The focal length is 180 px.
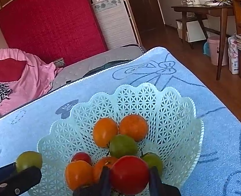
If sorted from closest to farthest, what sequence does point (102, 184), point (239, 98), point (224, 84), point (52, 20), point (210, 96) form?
point (102, 184), point (210, 96), point (239, 98), point (224, 84), point (52, 20)

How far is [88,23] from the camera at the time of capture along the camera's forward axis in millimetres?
2841

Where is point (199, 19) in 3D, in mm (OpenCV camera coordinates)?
(1188, -1265, 2402)

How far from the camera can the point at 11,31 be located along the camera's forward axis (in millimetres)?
2828

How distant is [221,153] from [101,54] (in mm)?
2213

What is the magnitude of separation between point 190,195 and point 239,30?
5.703 ft

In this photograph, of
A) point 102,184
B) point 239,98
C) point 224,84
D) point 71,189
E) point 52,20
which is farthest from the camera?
point 52,20

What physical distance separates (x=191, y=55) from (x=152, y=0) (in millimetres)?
3354

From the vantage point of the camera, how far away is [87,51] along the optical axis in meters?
3.037

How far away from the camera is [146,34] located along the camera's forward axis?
178.61 inches

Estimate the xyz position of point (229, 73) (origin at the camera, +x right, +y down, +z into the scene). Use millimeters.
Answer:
(1176, -312, 1681)

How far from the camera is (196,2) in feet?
5.917

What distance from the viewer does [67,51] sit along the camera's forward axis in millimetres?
3013

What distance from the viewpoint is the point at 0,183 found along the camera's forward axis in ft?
0.361

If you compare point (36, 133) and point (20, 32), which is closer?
point (36, 133)

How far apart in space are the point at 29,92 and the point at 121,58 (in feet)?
3.202

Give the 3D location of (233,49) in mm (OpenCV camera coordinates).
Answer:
(1106, -532, 1491)

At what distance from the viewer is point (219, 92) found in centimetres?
145.7

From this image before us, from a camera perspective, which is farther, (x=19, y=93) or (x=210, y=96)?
(x=19, y=93)

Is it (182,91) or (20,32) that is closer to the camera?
(182,91)

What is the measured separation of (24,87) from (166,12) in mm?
4239

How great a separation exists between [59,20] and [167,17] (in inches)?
119.04

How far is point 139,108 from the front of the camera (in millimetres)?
267
